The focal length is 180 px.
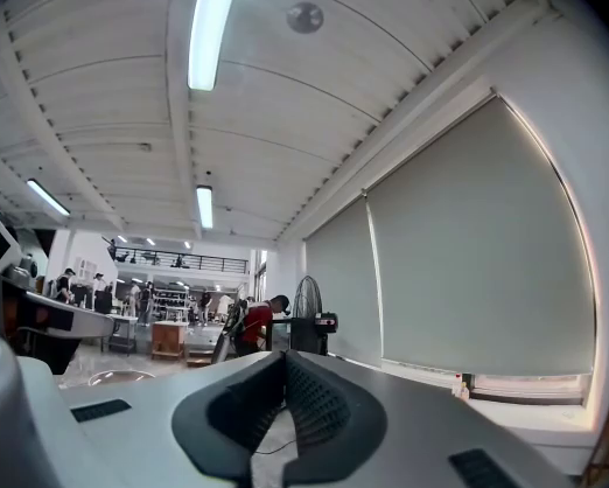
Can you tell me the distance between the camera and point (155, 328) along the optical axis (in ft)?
8.904

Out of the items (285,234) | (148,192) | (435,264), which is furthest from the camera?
(285,234)

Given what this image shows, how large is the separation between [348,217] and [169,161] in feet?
8.935

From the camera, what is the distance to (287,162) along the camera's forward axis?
235.2cm

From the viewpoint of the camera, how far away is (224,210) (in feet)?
10.823

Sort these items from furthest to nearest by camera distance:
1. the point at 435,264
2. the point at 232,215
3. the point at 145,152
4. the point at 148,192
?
the point at 232,215, the point at 148,192, the point at 145,152, the point at 435,264

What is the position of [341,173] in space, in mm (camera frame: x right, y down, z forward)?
(525, -996, 2443)

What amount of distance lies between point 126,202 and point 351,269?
437.2cm

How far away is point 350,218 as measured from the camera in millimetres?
2645

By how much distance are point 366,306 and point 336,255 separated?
0.982 metres

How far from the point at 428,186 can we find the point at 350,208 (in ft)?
3.976

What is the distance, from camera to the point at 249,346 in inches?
74.32

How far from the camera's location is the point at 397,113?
1603 mm

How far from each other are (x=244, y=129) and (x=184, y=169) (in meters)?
0.941

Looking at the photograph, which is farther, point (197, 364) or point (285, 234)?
point (285, 234)

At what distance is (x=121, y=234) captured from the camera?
3.120 m

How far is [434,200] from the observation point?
4.986 feet

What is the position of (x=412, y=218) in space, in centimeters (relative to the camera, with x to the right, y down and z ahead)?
(112.2, -27.4, 172.9)

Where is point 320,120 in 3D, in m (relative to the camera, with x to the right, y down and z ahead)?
(0.198, -1.369, 1.795)

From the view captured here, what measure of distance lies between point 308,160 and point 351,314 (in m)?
2.173

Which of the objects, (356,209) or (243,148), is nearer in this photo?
(243,148)

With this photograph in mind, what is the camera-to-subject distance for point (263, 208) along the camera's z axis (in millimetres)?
3351

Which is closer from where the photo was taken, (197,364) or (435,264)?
(435,264)
